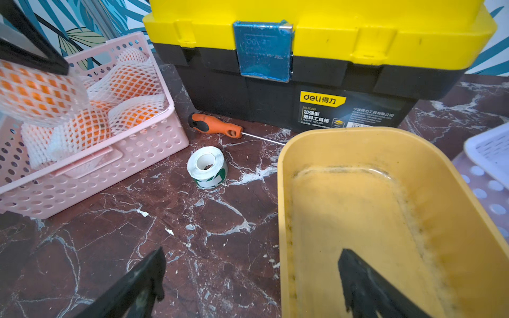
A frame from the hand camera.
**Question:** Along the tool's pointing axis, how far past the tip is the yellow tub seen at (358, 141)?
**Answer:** Around 0.140 meters to go.

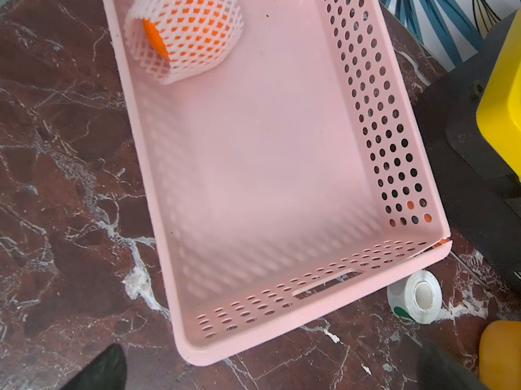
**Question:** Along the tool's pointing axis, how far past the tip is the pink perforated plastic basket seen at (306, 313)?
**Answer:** Around 0.092 meters to go.

